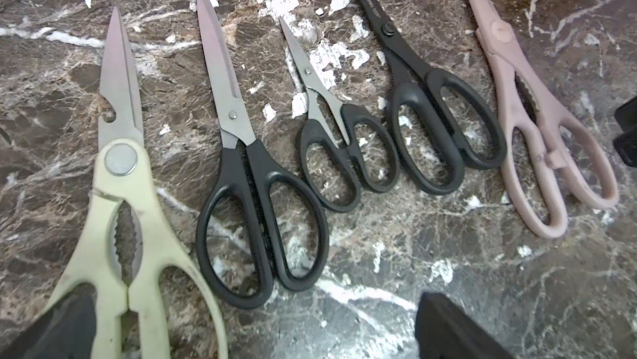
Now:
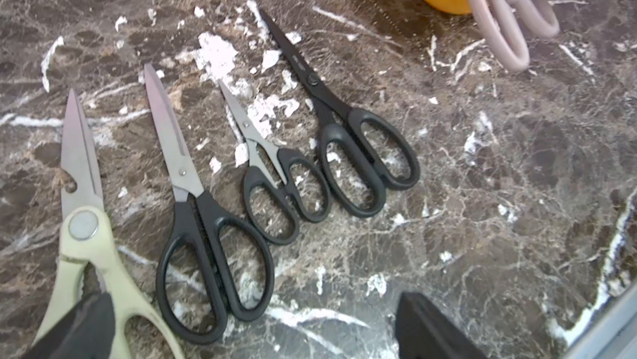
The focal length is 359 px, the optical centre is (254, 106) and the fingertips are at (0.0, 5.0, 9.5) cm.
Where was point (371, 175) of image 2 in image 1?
[449, 148]
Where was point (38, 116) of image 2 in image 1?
[77, 34]
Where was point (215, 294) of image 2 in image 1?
[261, 255]
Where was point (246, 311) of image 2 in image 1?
[294, 279]
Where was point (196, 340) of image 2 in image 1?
[235, 302]
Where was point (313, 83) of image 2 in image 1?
[389, 33]
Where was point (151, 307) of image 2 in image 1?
[189, 259]
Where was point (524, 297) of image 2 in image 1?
[613, 310]
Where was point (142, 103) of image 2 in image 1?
[192, 33]
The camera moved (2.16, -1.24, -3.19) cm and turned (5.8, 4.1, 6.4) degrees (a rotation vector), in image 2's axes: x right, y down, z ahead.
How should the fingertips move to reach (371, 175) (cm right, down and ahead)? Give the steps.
Same point in image 1: (449, 148)
Lens distortion: small
With the camera's turn undone = (449, 148) rotated by (-5.8, -4.1, -6.4) degrees = (425, 163)
Parallax in x = 425 − 371 = 54 px
Pixels from centre = 425 − 254 = 171 px
Depth = (focal length × move right − pixels from centre × move ahead) / parallax = (359 × 2.16 − 171 × (-3.19)) / 54 = (775.44 − (-545.49)) / 54 = 1320.93 / 54 = 24.5 cm
Right of the camera ≈ 8.0 cm
Down from the camera ≈ 4.4 cm
From the fingertips = (right, down, depth) − fingertips = (8.0, 4.4, 24.5) − (0.0, 5.0, 9.5) = (8.0, -0.6, 15.0) cm
Between the fingers? no
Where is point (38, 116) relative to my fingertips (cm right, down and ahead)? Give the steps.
Same point in image 1: (77, 34)
Lens distortion: small, but non-square pixels can throw off triangulation
Depth ≈ 23.2 cm
Right of the camera = (x − centre x) × depth / focal length = (38 − 254) × 23.2 / 359 = -14.0 cm
Down from the camera = (y − centre y) × depth / focal length = (116 − 106) × 23.2 / 359 = 0.6 cm
From the fingertips = (right, down, depth) − fingertips = (-14.0, 0.6, 23.2) − (0.0, 5.0, 9.5) = (-14.0, -4.4, 13.7) cm
Between the fingers? no
